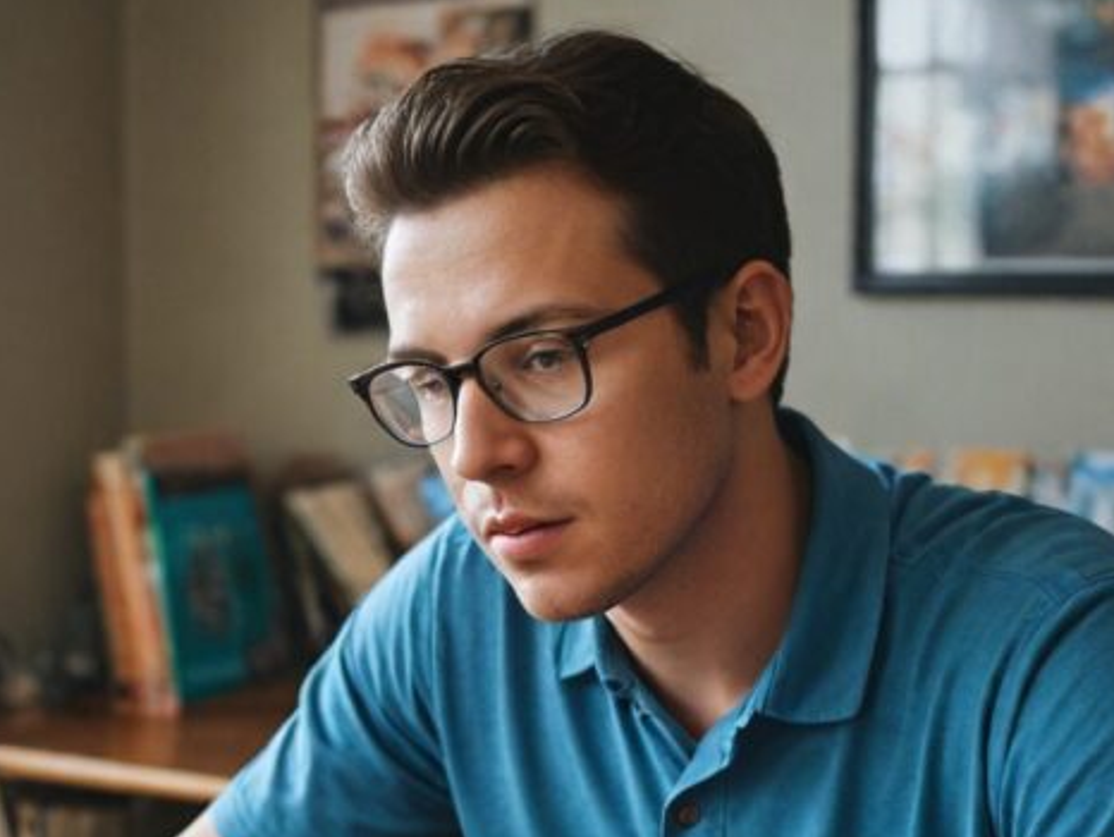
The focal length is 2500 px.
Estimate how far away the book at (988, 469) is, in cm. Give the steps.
Opposite edges: (947, 464), (1031, 475)
Real size ≈ 10.4 cm
Size in pixels = √((1031 - 947)² + (475 - 464)²) = 85 px
Distance = focal length × real size / size in pixels = 2500 × 10.4 / 85 = 305.9 cm
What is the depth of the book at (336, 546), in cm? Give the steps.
Opposite edges: (288, 489), (357, 604)
Real size ≈ 18.8 cm
Size in pixels = √((357 - 288)² + (604 - 489)²) = 134 px
Distance = focal length × real size / size in pixels = 2500 × 18.8 / 134 = 350.7 cm
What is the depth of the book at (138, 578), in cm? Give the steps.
Opposite edges: (108, 449), (147, 715)
Real size ≈ 37.0 cm
Size in pixels = √((147 - 108)² + (715 - 449)²) = 269 px
Distance = focal length × real size / size in pixels = 2500 × 37.0 / 269 = 343.9 cm
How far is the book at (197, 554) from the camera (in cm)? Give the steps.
Opposite edges: (189, 436), (235, 689)
Real size ≈ 35.6 cm
Size in pixels = √((235 - 189)² + (689 - 436)²) = 257 px
Distance = focal length × real size / size in pixels = 2500 × 35.6 / 257 = 346.3 cm
